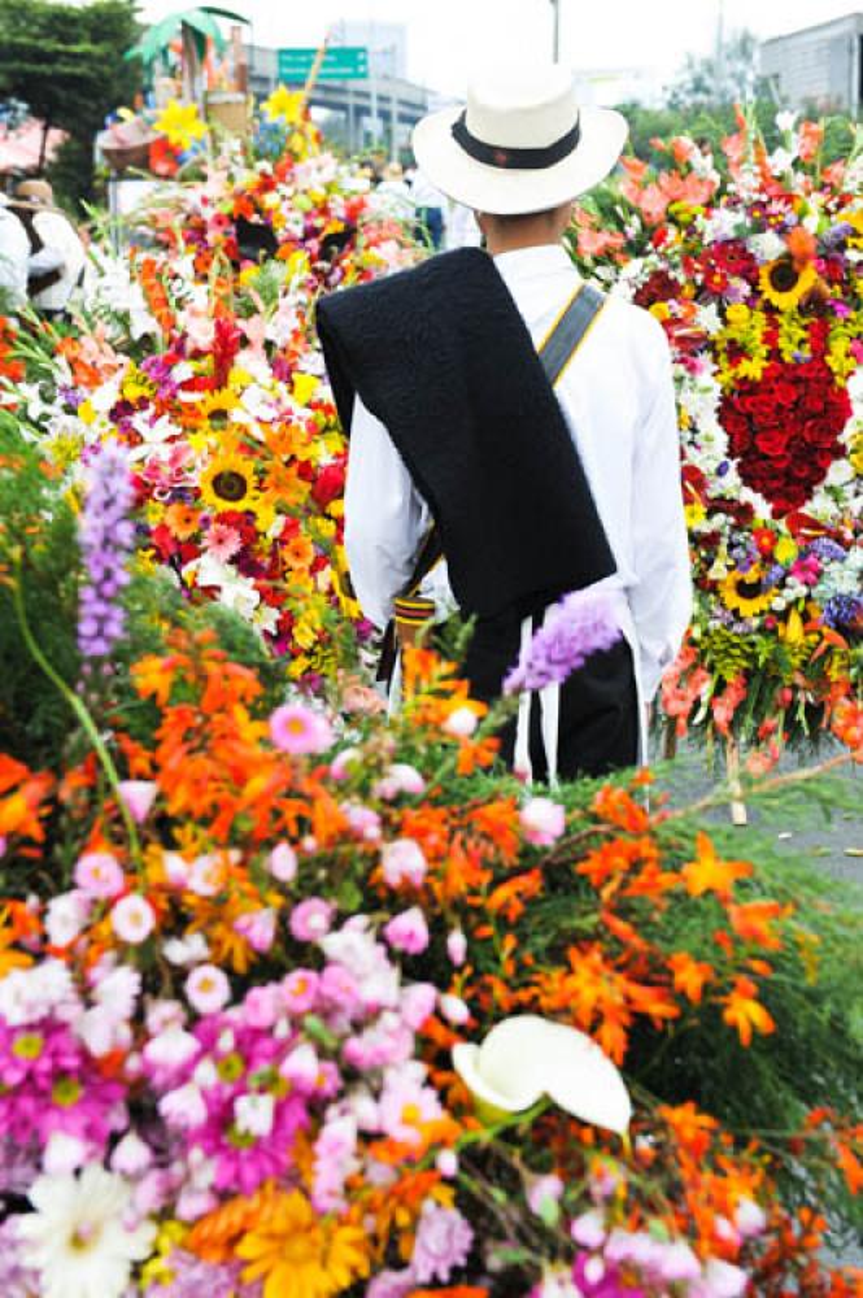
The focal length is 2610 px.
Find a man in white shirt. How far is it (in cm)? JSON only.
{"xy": [592, 399], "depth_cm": 399.9}
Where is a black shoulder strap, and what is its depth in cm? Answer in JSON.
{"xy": [553, 372], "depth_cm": 398.5}
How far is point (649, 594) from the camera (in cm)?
425.4
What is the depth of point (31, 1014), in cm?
254.7
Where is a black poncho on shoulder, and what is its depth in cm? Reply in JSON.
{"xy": [471, 427], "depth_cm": 384.8}
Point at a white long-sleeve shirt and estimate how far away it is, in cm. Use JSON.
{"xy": [605, 446], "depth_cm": 402.3}
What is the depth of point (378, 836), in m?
2.654
